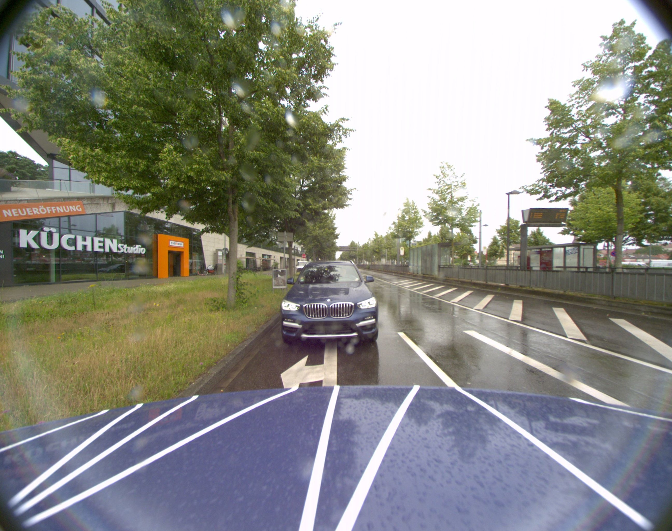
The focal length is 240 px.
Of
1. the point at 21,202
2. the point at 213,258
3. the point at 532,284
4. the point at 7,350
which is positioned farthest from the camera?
the point at 213,258

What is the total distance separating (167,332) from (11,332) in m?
3.11

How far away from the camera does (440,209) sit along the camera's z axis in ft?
53.2

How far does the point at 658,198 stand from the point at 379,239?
32.8 metres

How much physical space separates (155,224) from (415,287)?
132ft

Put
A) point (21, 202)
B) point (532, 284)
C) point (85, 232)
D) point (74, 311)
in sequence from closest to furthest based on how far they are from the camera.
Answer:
point (74, 311) → point (532, 284) → point (21, 202) → point (85, 232)

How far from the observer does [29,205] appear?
1270cm

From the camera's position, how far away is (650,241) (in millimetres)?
22978

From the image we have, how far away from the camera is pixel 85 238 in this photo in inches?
600

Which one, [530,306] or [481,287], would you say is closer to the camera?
[530,306]

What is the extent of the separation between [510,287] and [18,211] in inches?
992

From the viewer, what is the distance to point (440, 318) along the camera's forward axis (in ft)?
23.5

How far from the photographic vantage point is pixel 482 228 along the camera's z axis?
3207 cm

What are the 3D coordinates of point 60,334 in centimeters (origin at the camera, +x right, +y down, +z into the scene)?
(-561, 135, 478)

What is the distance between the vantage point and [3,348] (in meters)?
4.06

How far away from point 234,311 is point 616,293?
435 inches

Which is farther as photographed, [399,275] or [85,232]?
[399,275]

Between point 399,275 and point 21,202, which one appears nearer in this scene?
point 21,202

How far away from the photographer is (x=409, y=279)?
883 inches

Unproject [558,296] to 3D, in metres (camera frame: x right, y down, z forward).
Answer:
(8.01, 1.04, 8.54)

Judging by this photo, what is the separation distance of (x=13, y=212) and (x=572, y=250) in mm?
38023

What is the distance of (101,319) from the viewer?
602cm

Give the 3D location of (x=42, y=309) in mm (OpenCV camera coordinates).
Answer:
(-8530, 1199, 6837)
